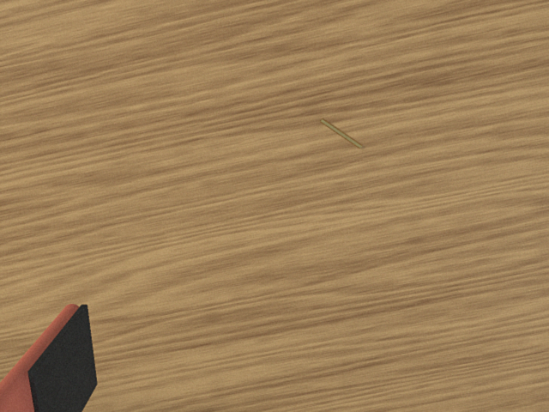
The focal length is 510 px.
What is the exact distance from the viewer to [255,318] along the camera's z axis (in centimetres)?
43.8

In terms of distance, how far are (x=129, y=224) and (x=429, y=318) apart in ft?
0.864

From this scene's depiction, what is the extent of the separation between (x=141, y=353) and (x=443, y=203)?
285 millimetres

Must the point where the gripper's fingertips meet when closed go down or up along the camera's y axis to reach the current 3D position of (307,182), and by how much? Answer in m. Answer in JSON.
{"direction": "up", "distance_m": 0.051}

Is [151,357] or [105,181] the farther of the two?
[151,357]

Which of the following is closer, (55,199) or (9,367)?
(55,199)

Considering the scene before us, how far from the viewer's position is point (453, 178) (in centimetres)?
40.2

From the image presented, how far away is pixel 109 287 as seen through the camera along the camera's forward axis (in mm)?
429

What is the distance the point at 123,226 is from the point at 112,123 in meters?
0.083

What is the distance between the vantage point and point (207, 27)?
1.214 ft

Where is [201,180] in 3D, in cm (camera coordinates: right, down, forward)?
(-5.8, -2.0, 40.3)

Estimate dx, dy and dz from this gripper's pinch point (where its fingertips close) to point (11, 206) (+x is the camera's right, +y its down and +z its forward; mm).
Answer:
(-222, -32, 289)

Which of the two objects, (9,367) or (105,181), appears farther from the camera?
(9,367)

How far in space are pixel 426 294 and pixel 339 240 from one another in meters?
0.089

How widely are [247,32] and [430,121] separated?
15.2cm

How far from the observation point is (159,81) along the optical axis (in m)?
0.381

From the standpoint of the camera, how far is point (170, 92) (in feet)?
1.258

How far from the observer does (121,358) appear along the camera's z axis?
44.9cm

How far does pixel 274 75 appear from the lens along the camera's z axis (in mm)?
380

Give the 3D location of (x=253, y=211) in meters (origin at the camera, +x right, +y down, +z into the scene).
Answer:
(-0.017, 0.004, 0.410)

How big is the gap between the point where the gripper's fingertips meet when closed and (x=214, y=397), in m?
0.375

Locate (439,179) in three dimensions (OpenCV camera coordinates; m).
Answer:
(0.130, -0.021, 0.403)

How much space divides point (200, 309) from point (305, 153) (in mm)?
160

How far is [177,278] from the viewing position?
427 millimetres
